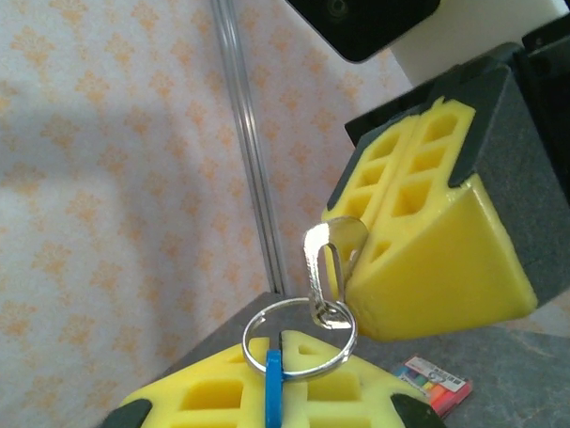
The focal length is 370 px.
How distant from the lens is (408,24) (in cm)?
11.5

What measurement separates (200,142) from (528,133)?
0.759m

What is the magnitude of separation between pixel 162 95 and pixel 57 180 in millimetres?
262

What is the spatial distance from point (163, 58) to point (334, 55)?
0.338 m

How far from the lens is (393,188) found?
0.316 ft

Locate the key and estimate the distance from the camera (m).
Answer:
[323, 262], 0.086 m

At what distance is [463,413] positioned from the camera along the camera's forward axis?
0.499m

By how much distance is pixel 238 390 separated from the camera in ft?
0.235

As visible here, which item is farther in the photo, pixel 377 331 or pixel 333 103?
pixel 333 103

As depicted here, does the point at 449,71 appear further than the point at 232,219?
No

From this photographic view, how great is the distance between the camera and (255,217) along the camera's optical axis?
94.2 cm

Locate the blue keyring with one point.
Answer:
(273, 399)

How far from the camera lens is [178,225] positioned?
750 mm

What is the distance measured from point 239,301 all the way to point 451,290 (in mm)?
851

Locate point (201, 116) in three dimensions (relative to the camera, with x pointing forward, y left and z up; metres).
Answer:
(0.794, 0.181, 0.211)

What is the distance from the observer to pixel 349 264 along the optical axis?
87mm

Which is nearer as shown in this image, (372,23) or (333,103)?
(372,23)

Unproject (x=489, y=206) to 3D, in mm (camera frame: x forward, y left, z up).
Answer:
(75, -41, 2)

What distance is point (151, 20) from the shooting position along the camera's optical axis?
692mm
